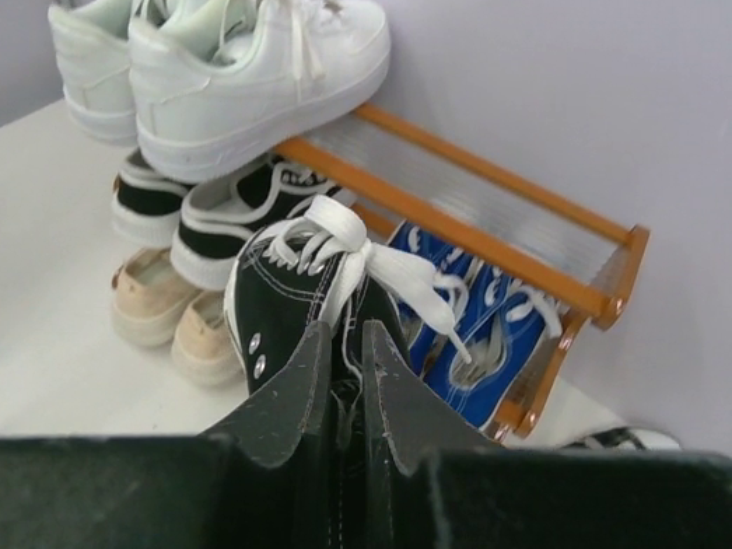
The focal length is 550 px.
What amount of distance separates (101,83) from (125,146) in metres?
0.063

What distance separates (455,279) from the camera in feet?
1.572

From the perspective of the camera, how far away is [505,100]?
52.1cm

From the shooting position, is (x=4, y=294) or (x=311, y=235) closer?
(x=311, y=235)

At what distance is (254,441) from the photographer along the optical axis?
0.072 meters

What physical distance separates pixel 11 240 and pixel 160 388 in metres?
0.304

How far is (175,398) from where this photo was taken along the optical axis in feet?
2.035

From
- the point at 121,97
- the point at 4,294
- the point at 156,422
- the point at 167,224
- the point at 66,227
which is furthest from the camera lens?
the point at 66,227

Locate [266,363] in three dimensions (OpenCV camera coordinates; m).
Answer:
(-0.033, 0.029, 0.182)

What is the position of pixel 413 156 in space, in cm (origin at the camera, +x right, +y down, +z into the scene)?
(4.5, -11.2, 51.5)

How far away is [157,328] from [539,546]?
628 millimetres

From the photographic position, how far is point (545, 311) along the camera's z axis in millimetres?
495

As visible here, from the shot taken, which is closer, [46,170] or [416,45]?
[416,45]

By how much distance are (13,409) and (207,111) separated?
42.6cm

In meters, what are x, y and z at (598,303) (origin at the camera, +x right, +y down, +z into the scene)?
(0.175, 0.021, 0.412)

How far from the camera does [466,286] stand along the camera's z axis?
500 millimetres

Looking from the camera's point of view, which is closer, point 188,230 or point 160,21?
point 160,21

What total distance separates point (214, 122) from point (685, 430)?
0.609 metres

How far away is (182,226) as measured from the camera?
1.590 ft

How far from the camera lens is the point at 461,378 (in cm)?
42.9

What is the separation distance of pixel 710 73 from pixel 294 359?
1.441 ft

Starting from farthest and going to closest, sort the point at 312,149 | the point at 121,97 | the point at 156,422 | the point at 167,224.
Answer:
the point at 156,422, the point at 167,224, the point at 312,149, the point at 121,97

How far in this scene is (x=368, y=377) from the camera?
0.101 metres
